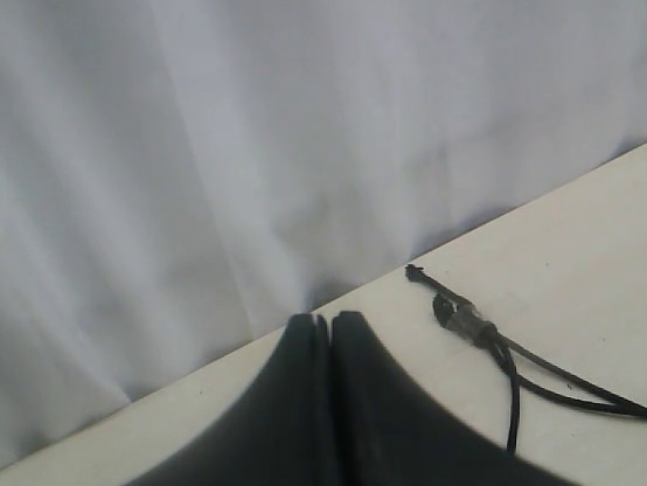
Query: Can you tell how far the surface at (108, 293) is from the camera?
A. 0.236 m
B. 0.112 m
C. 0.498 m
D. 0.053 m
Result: C.
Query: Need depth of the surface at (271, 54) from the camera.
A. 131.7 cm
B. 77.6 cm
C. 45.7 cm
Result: C.
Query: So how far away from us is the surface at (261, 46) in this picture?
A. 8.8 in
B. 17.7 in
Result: B.
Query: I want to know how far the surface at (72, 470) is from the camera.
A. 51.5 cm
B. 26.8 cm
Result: A.
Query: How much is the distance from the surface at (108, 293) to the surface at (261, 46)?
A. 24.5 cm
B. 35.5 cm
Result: A.
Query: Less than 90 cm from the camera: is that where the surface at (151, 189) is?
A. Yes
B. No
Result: A.
